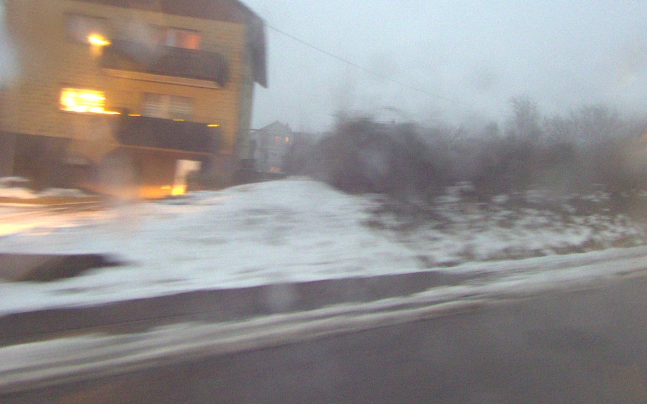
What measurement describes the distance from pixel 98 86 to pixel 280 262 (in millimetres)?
15416

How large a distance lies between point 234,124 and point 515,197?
12107 mm

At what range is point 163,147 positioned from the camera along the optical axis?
18959 mm

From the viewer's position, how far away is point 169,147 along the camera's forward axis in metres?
19.0

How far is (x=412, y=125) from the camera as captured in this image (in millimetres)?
10890

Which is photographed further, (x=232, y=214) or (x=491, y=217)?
(x=491, y=217)

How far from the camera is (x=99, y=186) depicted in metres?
18.8

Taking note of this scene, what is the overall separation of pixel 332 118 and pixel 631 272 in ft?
26.3

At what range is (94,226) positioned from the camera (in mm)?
6995

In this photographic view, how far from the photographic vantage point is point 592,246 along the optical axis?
442 inches

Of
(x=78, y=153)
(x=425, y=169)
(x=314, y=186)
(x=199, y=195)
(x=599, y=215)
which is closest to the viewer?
(x=199, y=195)

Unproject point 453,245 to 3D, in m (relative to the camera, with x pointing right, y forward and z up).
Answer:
(2.73, 9.39, -0.88)

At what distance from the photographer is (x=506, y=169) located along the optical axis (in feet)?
42.1

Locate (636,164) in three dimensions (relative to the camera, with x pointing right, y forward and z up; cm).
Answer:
(1259, 1786, 147)

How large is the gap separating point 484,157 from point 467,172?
0.92m

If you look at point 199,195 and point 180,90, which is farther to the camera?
point 180,90

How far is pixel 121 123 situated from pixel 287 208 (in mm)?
11705

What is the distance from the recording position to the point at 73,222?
7.15 meters

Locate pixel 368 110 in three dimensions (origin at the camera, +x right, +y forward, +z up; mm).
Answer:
(1106, 10870, 2146)

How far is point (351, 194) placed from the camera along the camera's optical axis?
973cm

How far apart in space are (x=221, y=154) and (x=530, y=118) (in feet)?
35.5

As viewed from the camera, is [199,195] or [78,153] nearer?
[199,195]

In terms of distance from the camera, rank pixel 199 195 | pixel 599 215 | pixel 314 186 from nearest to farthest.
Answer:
1. pixel 199 195
2. pixel 314 186
3. pixel 599 215
